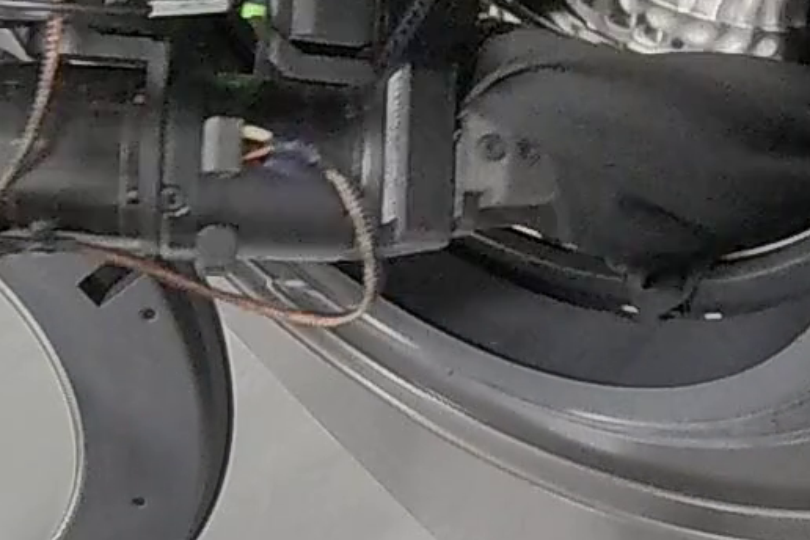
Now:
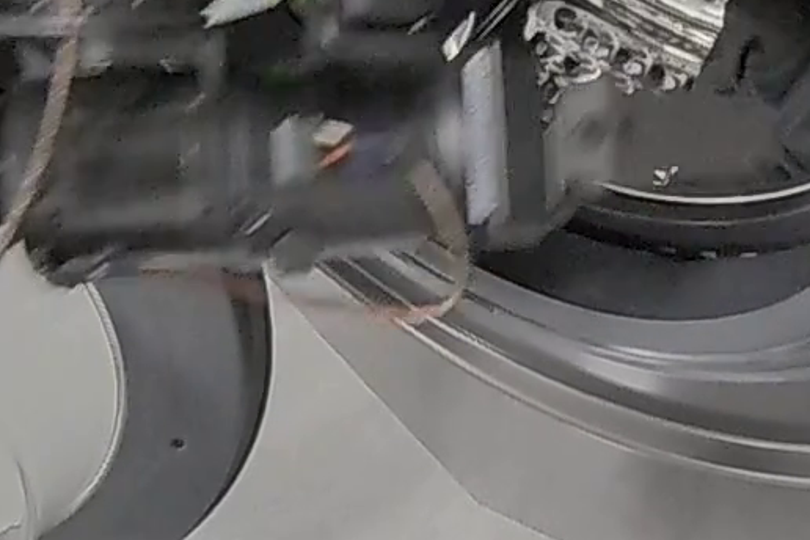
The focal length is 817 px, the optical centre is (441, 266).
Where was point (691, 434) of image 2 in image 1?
[662, 497]
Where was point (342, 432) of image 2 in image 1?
[310, 480]
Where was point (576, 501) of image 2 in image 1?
out of view
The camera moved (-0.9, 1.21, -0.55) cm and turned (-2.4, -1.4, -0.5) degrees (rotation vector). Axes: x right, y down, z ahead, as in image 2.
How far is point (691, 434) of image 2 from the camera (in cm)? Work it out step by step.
Match in image 1: (662, 497)
Lens distortion: too large to triangulate
Estimated depth: about 35.9 cm
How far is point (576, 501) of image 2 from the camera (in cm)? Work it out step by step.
Match in image 1: out of view, so can't triangulate
Estimated depth: about 51.4 cm
